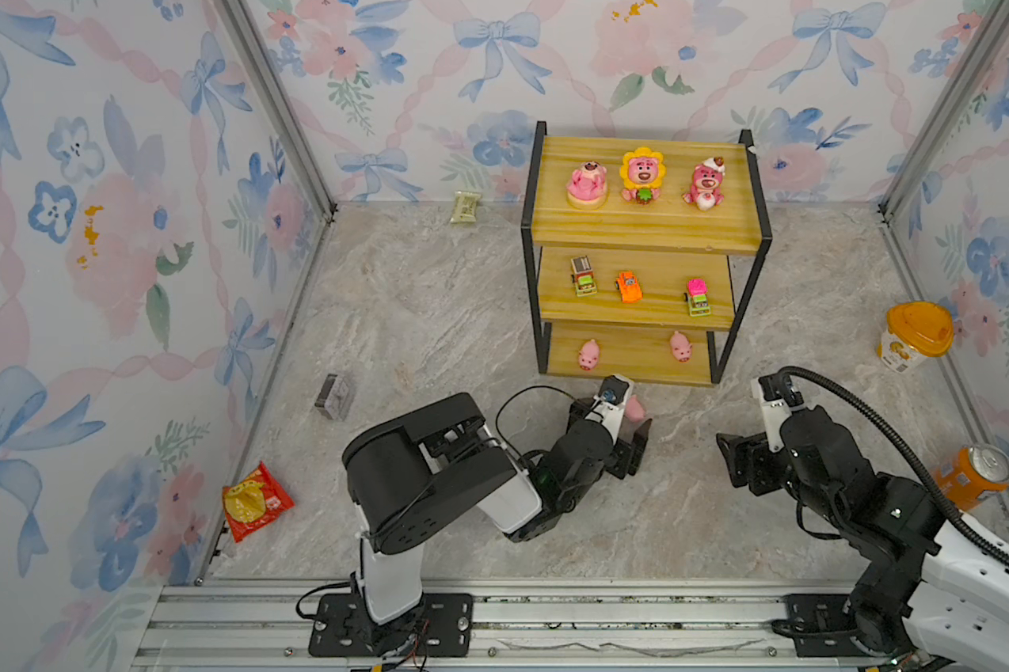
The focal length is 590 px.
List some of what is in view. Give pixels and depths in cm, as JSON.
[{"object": "pink bear on round base", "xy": [589, 187], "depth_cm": 72.8}, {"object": "green truck pink load", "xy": [698, 295], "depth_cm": 83.7}, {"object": "sunflower pink bear toy", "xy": [642, 170], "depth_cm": 72.2}, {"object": "green truck with box", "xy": [581, 268], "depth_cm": 85.5}, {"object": "pink bear figure lying", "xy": [706, 184], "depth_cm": 71.6}, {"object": "red snack bag", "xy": [258, 499], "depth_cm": 82.2}]
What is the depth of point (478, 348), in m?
1.018
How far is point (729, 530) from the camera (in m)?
0.836
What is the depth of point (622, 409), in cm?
79.9
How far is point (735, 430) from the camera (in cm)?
92.8
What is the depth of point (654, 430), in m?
0.929
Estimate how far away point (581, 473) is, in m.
0.711
